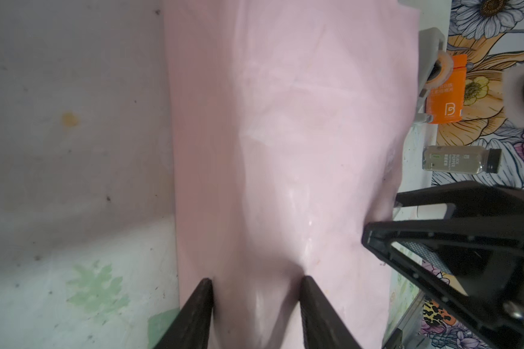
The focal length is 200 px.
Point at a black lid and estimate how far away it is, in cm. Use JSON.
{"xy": [493, 160], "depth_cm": 36.1}
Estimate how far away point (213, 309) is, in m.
0.086
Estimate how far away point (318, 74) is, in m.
0.071
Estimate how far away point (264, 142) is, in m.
0.063
